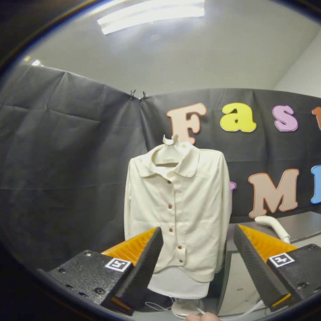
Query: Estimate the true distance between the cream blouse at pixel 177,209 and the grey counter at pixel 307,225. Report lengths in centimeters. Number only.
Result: 57.5
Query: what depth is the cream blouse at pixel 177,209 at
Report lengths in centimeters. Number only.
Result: 46.6
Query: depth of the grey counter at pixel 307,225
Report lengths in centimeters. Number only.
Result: 31.1
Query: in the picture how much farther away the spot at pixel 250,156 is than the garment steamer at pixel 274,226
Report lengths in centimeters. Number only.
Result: 33.9
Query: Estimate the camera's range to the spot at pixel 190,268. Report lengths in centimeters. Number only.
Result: 36.9
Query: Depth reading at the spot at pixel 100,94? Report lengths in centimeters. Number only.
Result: 84.2
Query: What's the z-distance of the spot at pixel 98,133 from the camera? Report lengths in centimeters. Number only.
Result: 81.6
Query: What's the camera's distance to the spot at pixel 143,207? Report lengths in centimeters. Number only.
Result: 53.6
